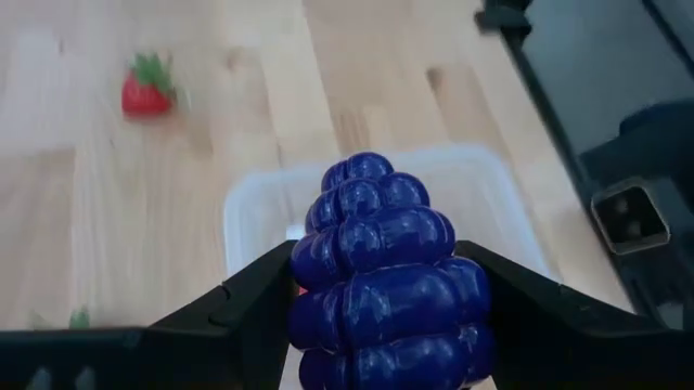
How far is the strawberry from me, looking through this camera? In centimeters, please. Round it. 25 cm
Check the length of the strawberry. In centimeters, please. Round it. 4 cm
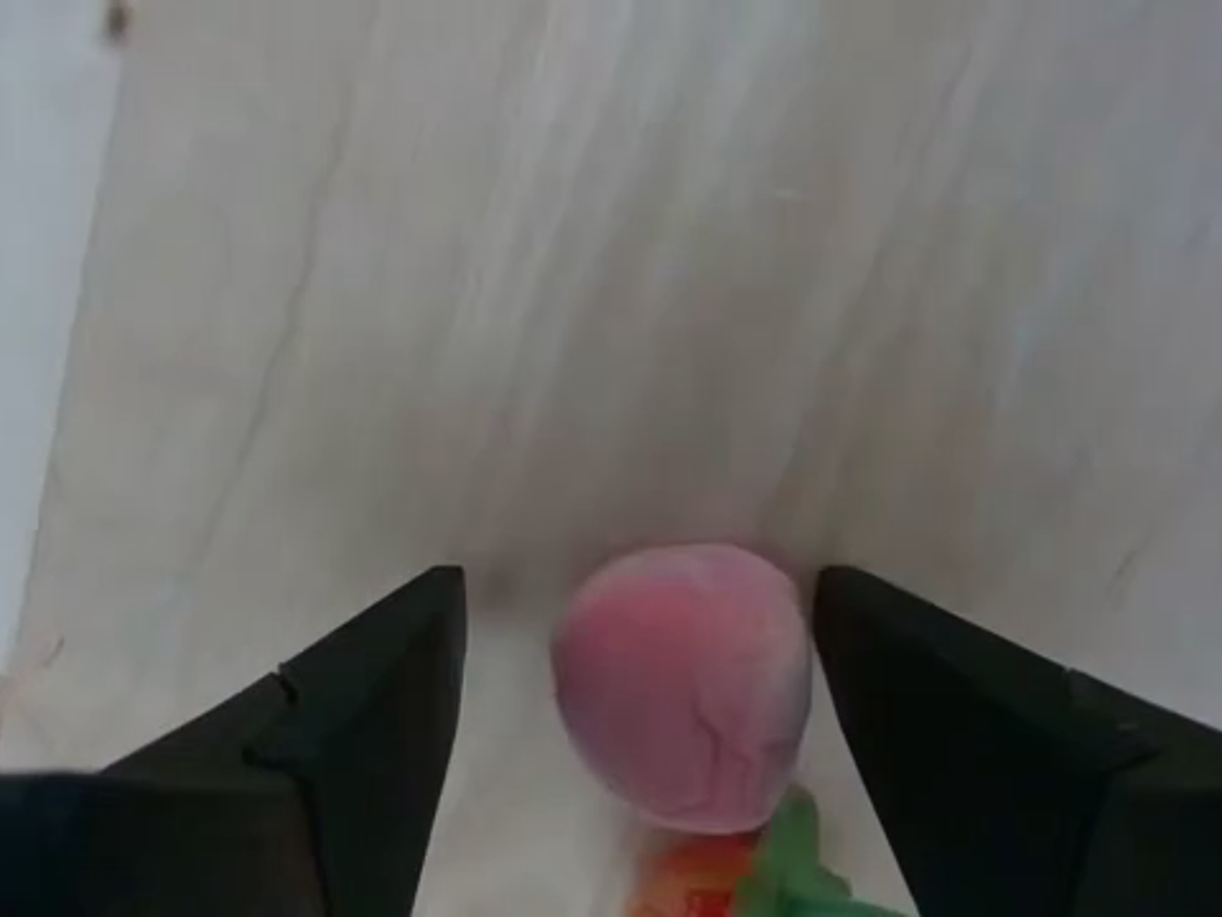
How far is the pink toy fruit from me, looking through this camera? In centimeters, please. Round it. 9 cm
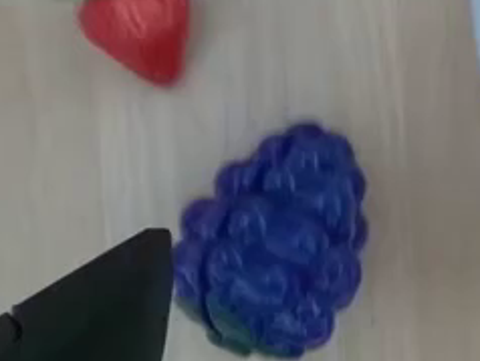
How far is the dark purple toy blackberry from me, looking through this camera? In centimeters, please. Round it. 16 cm
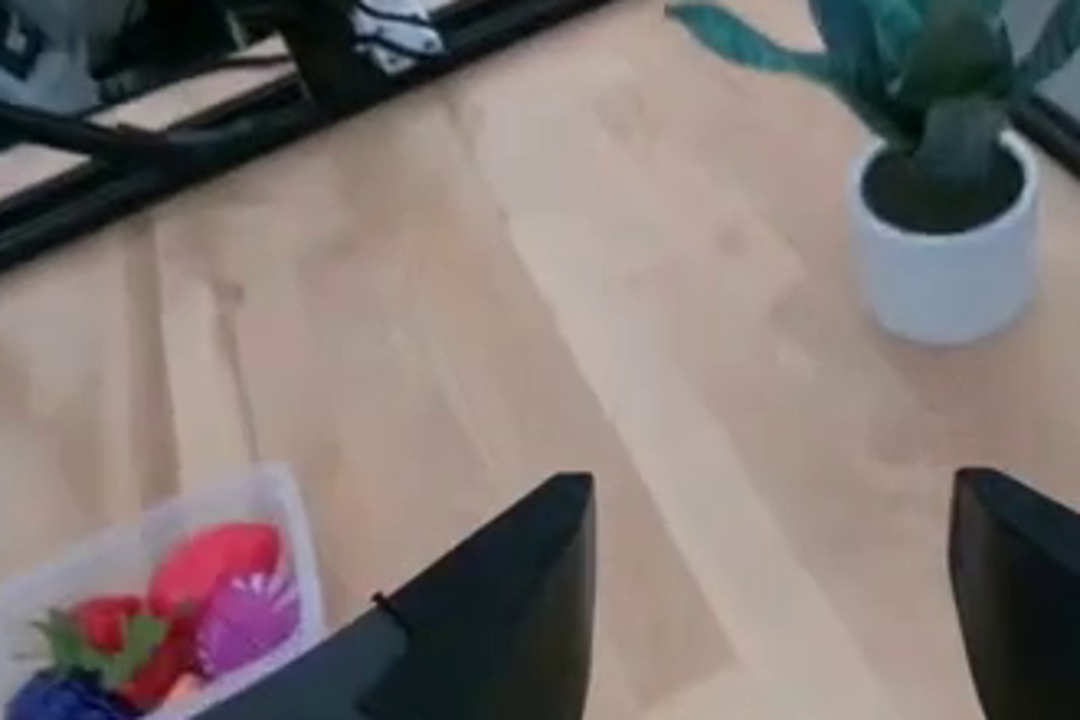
How far is the green leaf @ 1068,27 from me, looking through this camera? In centimeters, please. Round it. 44 cm
